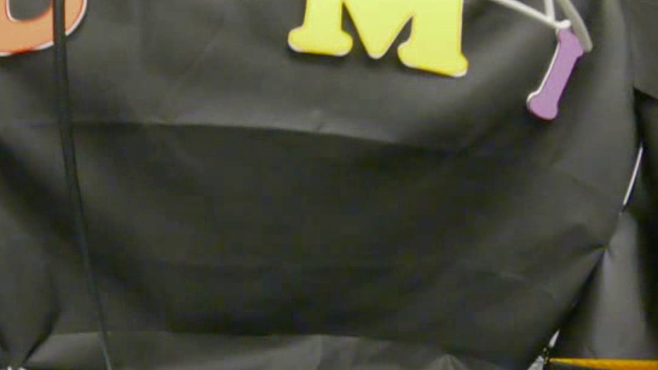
**Question:** What's the depth of pixel <339, 87> in this frame? Measure in metres. Digits only.
**Answer:** 0.622

**Question:** What's the depth of pixel <521, 253> in this frame? Measure in metres. Digits only.
**Answer:** 0.841

**Question:** What's the depth of pixel <184, 86> in this frame? Measure in metres. Digits only.
**Answer:** 0.568

**Question:** What's the depth of pixel <280, 51> in this frame? Measure in metres. Digits only.
**Answer:** 0.582

**Question:** What's the depth of pixel <350, 350> in this frame? Measure in metres. Digits only.
**Answer:** 0.888

**Question:** What's the depth of pixel <27, 299> in this frame? Measure in metres. Digits only.
**Answer:** 0.631

**Question:** Along the viewing direction, how far away is pixel <102, 5>? Measure in metres. Digits only.
**Answer:** 0.495

**Question:** How far would I have to move to get from pixel <102, 5> to pixel <184, 86> in a straight line? Measure in metres. Digits only.
**Answer:** 0.220

